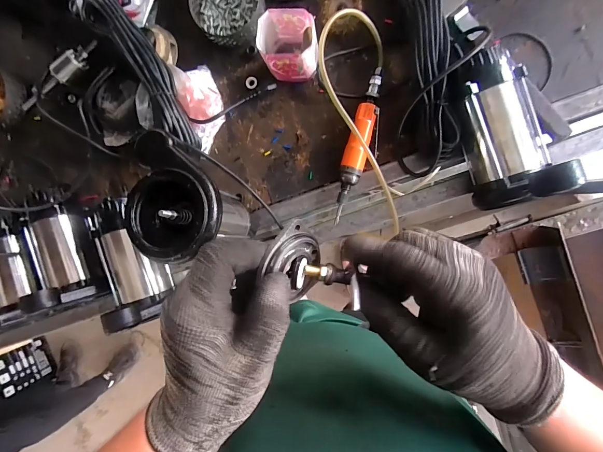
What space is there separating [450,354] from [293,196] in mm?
437

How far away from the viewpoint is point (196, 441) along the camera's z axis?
201 mm

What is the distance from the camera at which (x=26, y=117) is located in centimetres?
66.4

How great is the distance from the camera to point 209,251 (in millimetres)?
188

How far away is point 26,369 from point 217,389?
6.074 feet

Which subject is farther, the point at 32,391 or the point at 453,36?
the point at 32,391

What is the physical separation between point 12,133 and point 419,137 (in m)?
0.852

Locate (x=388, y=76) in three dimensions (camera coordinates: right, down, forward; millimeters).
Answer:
(158, -274, 561)

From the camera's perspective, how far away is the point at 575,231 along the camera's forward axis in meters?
0.524

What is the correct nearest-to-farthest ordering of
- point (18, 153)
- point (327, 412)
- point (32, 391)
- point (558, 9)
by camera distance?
point (327, 412) < point (558, 9) < point (18, 153) < point (32, 391)

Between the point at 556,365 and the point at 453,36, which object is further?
the point at 453,36

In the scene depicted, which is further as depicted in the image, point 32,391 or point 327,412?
point 32,391

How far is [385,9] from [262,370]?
0.628m

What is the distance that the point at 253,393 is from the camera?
196 millimetres

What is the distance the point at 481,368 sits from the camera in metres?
0.186

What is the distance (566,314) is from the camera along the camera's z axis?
0.531 metres

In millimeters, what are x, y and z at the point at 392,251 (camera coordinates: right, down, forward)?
(59, 17, 201)

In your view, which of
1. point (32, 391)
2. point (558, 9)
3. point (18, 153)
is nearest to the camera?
point (558, 9)

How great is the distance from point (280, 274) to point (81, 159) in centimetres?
65.9

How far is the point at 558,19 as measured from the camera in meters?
0.508

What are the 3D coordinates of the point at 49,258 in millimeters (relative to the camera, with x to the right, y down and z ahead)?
(-476, 62, 580)

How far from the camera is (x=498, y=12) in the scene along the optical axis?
52.8 centimetres

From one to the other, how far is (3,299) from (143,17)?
0.608m
